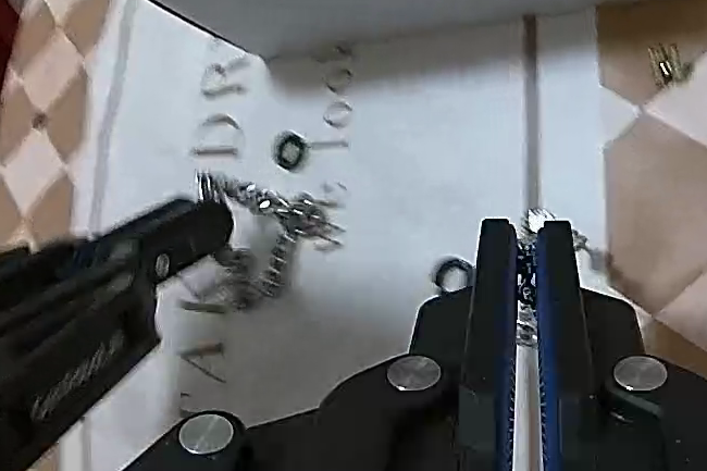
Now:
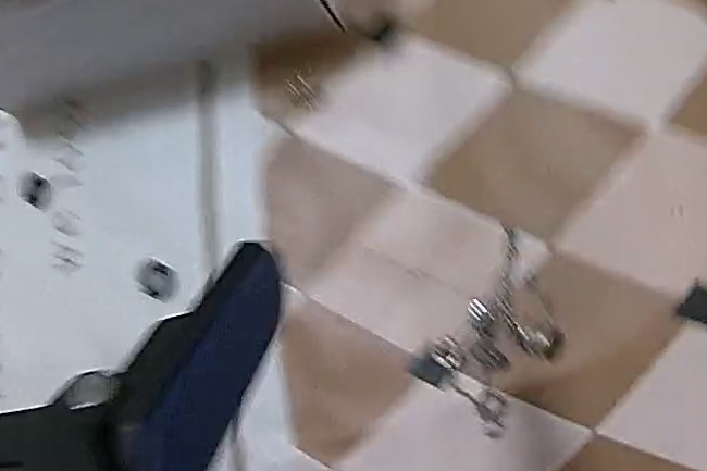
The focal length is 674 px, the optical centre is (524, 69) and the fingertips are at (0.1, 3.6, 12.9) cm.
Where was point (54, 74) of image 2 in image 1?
[327, 13]
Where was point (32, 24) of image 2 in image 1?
out of view
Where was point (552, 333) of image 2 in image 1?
out of view
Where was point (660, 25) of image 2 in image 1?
out of view
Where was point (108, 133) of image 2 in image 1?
[391, 91]
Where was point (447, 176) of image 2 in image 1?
out of view
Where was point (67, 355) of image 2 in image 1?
[319, 350]
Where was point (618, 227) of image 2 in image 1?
out of view
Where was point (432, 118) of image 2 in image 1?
out of view
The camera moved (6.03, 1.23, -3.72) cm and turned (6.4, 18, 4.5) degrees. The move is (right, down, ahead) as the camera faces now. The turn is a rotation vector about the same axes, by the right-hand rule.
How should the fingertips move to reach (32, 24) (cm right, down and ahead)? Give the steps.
In image 1: out of view, so can't triangulate
Depth by eye ≈ 19.8 cm
Right of the camera ≈ -18.1 cm
Down from the camera ≈ -1.6 cm
Offset = (right, down, depth) - fingertips = (-18.1, -1.6, 19.8) - (0.1, 3.6, 12.9) = (-18.2, -5.2, 6.9) cm
Would closing now pinch that exact spot? no
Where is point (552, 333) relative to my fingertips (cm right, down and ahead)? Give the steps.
In image 1: out of view, so can't triangulate
Depth by eye ≈ 19.5 cm
Right of the camera ≈ 0.9 cm
Down from the camera ≈ 8.1 cm
Offset = (right, down, depth) - fingertips = (0.9, 8.1, 19.5) - (0.1, 3.6, 12.9) = (0.8, 4.5, 6.6) cm
Would closing now pinch that exact spot? no
